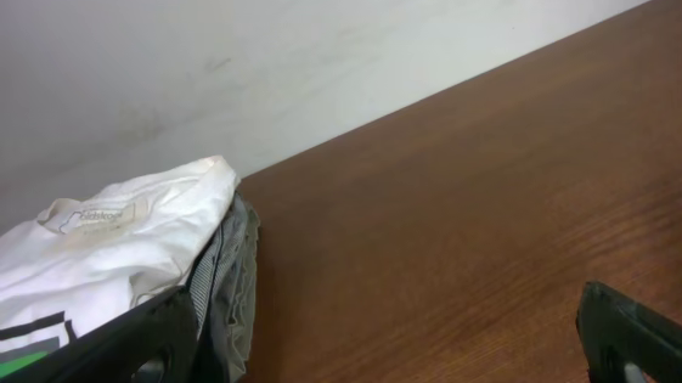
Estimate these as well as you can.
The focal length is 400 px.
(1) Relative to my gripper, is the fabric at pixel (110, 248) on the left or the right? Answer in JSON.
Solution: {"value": "left"}
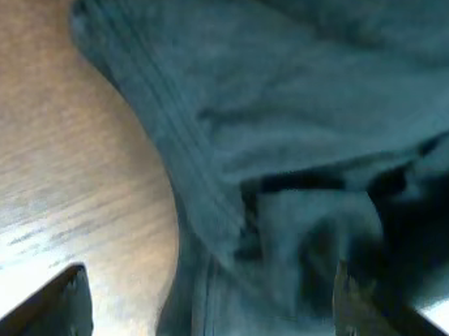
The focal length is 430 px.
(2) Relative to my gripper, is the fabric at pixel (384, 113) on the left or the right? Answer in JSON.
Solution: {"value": "right"}
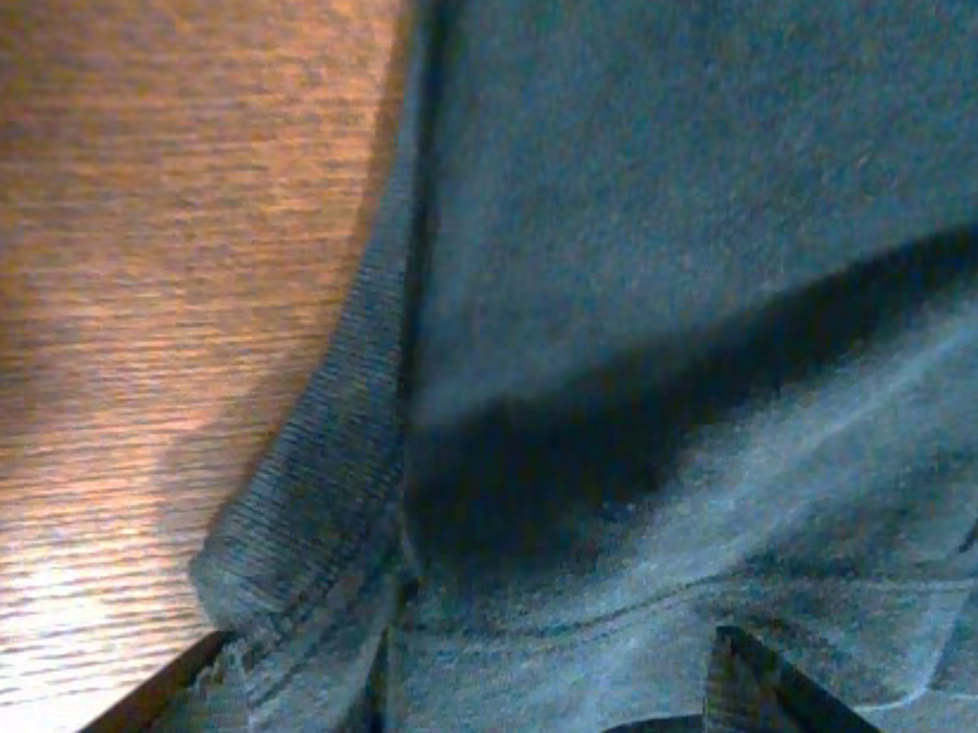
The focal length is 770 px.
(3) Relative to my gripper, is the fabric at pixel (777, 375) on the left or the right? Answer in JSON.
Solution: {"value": "right"}
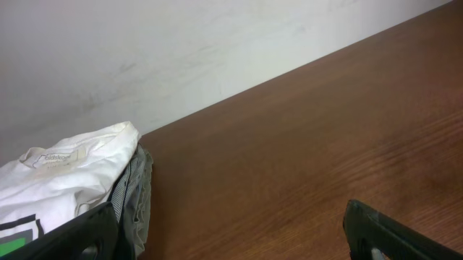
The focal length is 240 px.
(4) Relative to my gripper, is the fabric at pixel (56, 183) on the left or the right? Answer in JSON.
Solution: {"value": "left"}
